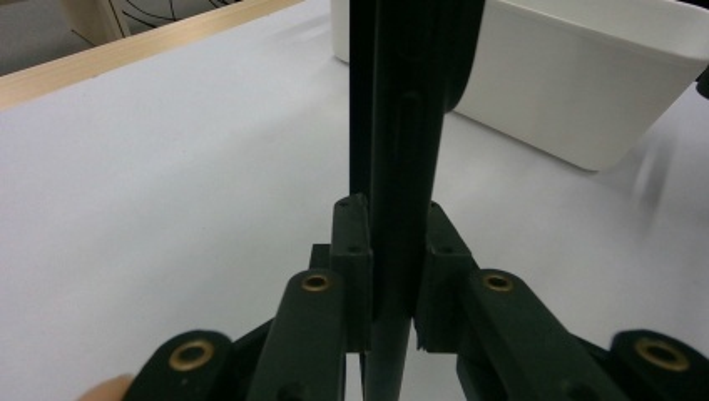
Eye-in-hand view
Find the depth of the point at [534, 32]. Give it in centimetres.
around 23.3 centimeters
Checking: how far is the point at [14, 186] from my camera right now, in centimetres?
around 22.1 centimeters
Camera-to-point at [582, 251] range, in centimetres?
around 22.6 centimeters
What depth does the camera see the point at [261, 152] at, in centimetres?
around 26.2 centimeters
Which is nearest the camera out of the point at [631, 132] and the point at [149, 74]?
the point at [631, 132]
what depth is the point at [504, 239] at
Give it in centimetres.
around 22.7 centimeters
